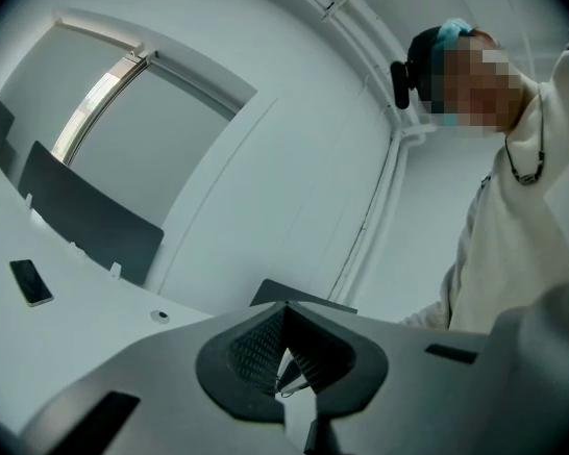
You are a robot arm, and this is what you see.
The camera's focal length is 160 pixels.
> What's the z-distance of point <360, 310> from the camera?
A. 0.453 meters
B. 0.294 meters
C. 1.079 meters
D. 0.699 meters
C
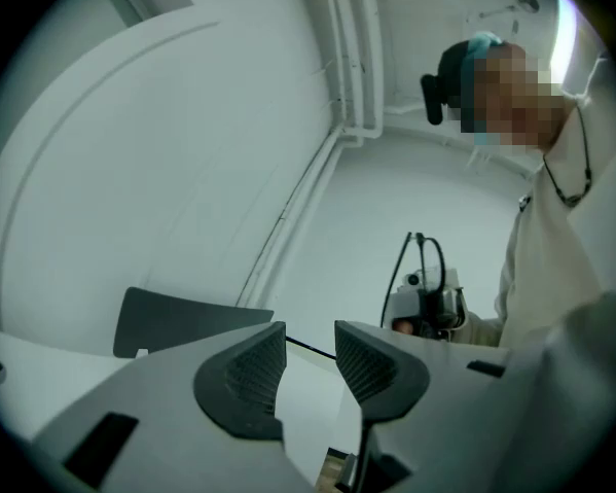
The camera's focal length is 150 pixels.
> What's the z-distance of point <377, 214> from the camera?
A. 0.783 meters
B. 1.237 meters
B
